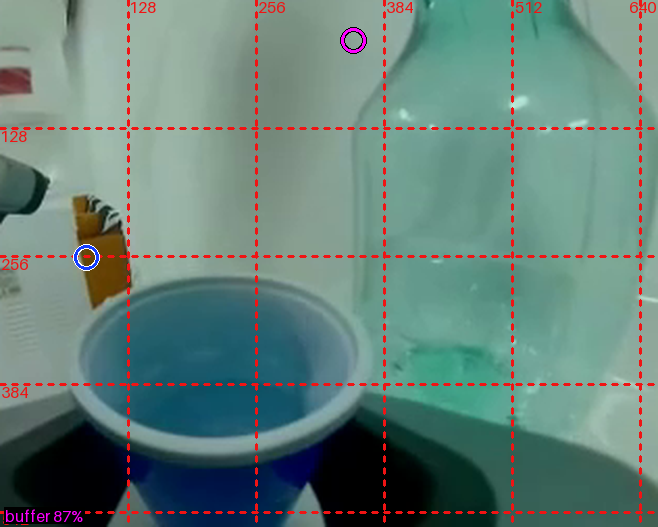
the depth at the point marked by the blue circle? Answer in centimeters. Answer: It's about 124.9 cm away.
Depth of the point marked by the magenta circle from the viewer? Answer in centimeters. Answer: It's about 27.9 cm away.
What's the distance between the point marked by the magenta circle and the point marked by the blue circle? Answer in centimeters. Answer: About 158.0 cm, straight-line.
